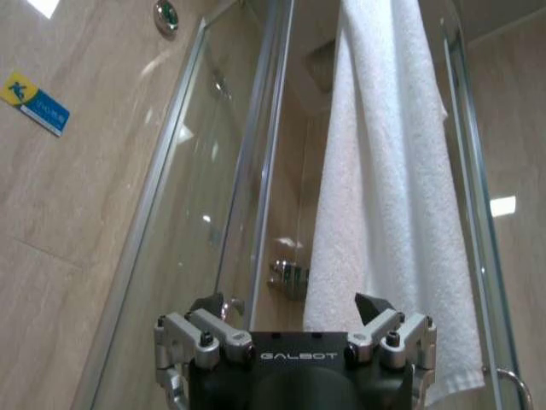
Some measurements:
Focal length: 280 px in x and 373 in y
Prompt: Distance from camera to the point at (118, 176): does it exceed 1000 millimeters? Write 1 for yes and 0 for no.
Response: 0

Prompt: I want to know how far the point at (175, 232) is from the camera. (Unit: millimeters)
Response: About 890 millimeters.

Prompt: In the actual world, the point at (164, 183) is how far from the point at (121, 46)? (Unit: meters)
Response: About 0.345 meters.

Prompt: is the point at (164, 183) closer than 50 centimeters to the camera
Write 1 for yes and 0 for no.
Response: 0

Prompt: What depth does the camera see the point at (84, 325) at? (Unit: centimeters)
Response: About 69.6 centimeters.

